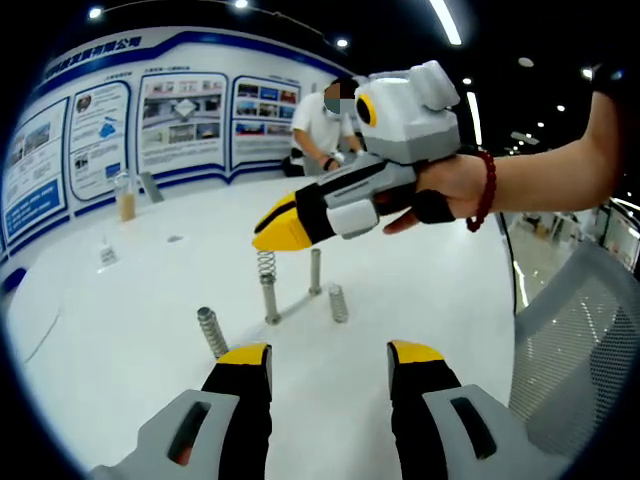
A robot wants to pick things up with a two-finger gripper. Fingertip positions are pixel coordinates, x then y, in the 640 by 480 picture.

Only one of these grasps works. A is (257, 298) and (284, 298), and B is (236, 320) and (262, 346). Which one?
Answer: A

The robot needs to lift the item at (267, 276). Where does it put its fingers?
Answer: [[251, 304], [288, 296]]

